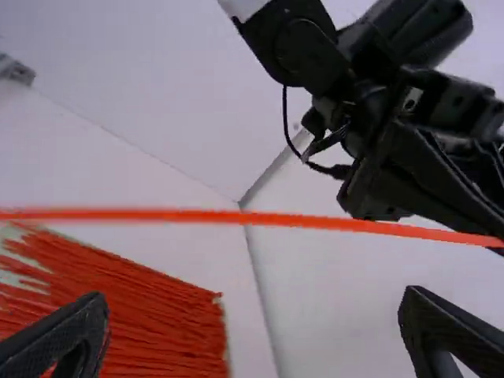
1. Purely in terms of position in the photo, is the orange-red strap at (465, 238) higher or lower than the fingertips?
In the photo, the orange-red strap at (465, 238) appears higher than the fingertips.
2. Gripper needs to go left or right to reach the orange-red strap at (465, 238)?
Right, judging by the image.
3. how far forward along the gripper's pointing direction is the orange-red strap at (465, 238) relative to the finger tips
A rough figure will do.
The orange-red strap at (465, 238) is 0.05 meters ahead.
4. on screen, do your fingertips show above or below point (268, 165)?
The fingertips appear below point (268, 165) in the image.
